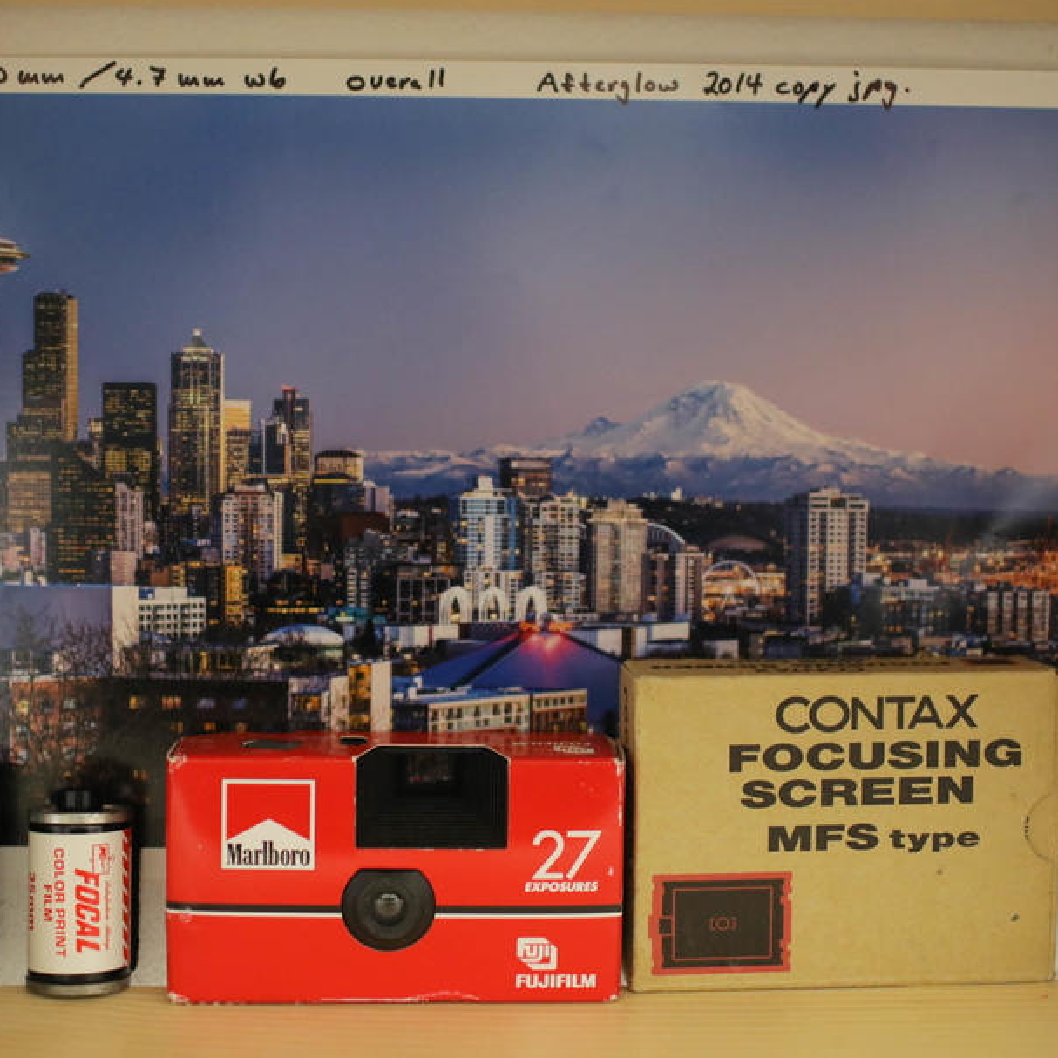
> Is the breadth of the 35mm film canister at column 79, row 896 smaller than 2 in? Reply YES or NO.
YES
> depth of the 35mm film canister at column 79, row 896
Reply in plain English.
The 35mm film canister at column 79, row 896 is at a depth of 19.6 in.
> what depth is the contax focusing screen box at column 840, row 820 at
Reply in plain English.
The contax focusing screen box at column 840, row 820 has a depth from the camera of 19.7 in.
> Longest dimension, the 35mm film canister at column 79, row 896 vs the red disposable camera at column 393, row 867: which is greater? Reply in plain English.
When sizing up the 35mm film canister at column 79, row 896 and the red disposable camera at column 393, row 867, the larger one is the red disposable camera.
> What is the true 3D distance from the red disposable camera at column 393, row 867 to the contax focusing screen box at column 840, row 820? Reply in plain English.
In the real scene, the red disposable camera at column 393, row 867 and the contax focusing screen box at column 840, row 820 are separated by 4.2 in, point to point.
